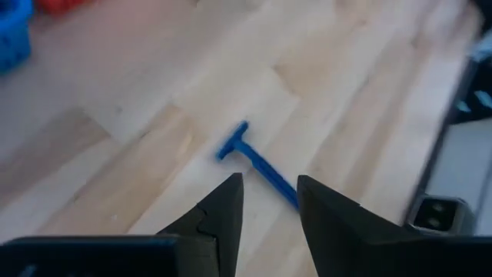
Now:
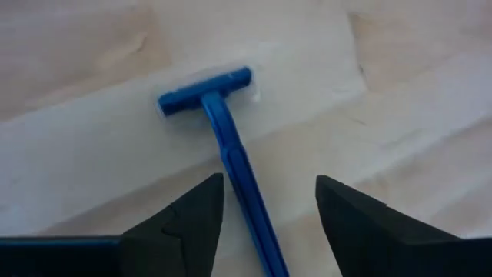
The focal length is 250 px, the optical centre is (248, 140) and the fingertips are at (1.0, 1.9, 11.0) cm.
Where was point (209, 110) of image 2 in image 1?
[241, 147]
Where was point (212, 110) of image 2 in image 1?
[242, 147]
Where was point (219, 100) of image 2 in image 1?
[239, 141]
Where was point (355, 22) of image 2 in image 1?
[278, 70]
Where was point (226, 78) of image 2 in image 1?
[238, 130]
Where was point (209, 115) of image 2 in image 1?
[242, 149]
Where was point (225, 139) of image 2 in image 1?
[252, 157]
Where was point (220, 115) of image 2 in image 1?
[243, 147]
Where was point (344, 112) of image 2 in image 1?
[295, 116]
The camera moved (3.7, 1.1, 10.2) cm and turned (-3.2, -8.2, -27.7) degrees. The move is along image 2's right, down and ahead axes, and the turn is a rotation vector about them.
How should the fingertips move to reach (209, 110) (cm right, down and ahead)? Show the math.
Match in image 1: (241, 147)
Lens distortion: small
Without the rotation = (241, 147) rotated by (3.2, 8.2, 27.7) degrees = (276, 138)
Disparity in x = 276 − 209 = 67 px
Pixels from centre = 276 − 248 = 28 px
Depth = (focal length × move right − pixels from centre × move ahead) ÷ disparity = (250 × 3.7 − 28 × 10.2) ÷ 67 = (925 − 285.6) ÷ 67 = 639.4 ÷ 67 = 9.5 cm
Right of the camera = (x − centre x) × depth ÷ focal length = (209 − 248) × 9.5 ÷ 250 = -1.5 cm
Down from the camera = (y − centre y) × depth ÷ focal length = (110 − 140) × 9.5 ÷ 250 = -1.1 cm
From the fingertips = (right, down, depth) − fingertips = (-1.5, -1.1, 9.5) − (1.0, 1.9, 11.0) = (-2.5, -3.0, -1.5) cm
Between the fingers? no
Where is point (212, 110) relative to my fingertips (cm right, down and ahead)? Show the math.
Match in image 1: (242, 147)
Lens distortion: small
Without the rotation = (242, 147) rotated by (3.2, 8.2, 27.7) degrees = (277, 138)
Disparity in x = 277 − 212 = 65 px
Pixels from centre = 277 − 248 = 29 px
Depth = (focal length × move right − pixels from centre × move ahead) ÷ disparity = (250 × 3.7 − 29 × 10.2) ÷ 65 = (925 − 295.8) ÷ 65 = 629.2 ÷ 65 = 9.7 cm
Right of the camera = (x − centre x) × depth ÷ focal length = (212 − 248) × 9.7 ÷ 250 = -1.4 cm
Down from the camera = (y − centre y) × depth ÷ focal length = (110 − 140) × 9.7 ÷ 250 = -1.2 cm
From the fingertips = (right, down, depth) − fingertips = (-1.4, -1.2, 9.7) − (1.0, 1.9, 11.0) = (-2.4, -3.1, -1.3) cm
Between the fingers? no
